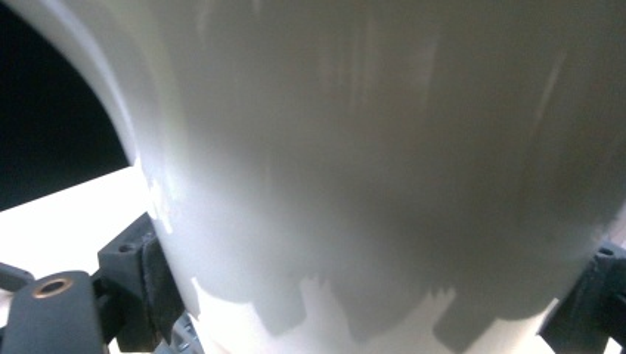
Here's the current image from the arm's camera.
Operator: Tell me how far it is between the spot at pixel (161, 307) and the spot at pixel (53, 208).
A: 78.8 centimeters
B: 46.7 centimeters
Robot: B: 46.7 centimeters
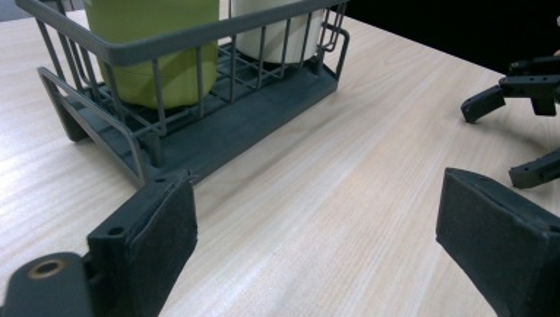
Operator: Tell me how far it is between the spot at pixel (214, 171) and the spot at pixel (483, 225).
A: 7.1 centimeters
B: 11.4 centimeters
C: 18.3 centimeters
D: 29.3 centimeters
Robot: C: 18.3 centimeters
